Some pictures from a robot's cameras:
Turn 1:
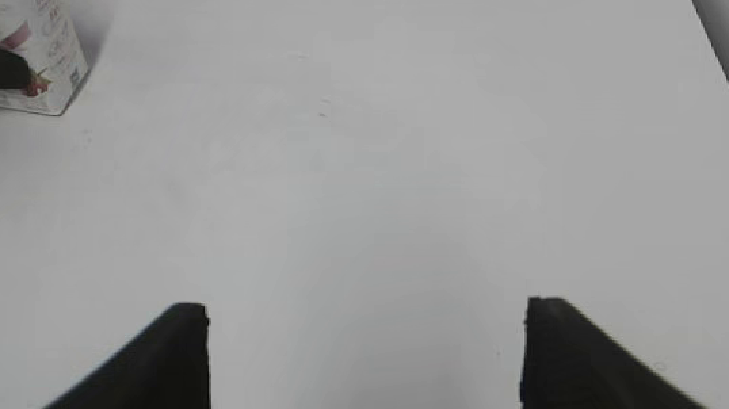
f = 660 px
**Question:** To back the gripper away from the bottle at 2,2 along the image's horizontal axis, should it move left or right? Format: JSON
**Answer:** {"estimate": "right"}

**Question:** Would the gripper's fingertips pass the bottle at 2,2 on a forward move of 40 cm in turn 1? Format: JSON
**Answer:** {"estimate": true}

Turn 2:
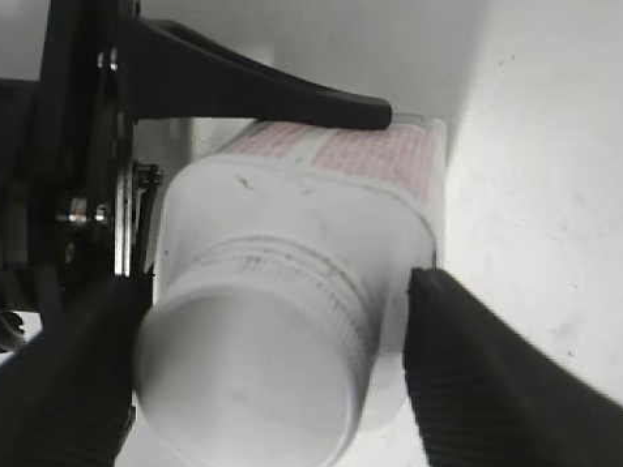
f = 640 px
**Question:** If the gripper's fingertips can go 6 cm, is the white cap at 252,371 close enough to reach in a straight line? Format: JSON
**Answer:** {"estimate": true}

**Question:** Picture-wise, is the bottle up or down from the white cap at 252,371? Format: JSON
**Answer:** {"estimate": "up"}

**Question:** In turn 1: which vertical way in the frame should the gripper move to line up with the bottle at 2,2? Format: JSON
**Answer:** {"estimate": "up"}

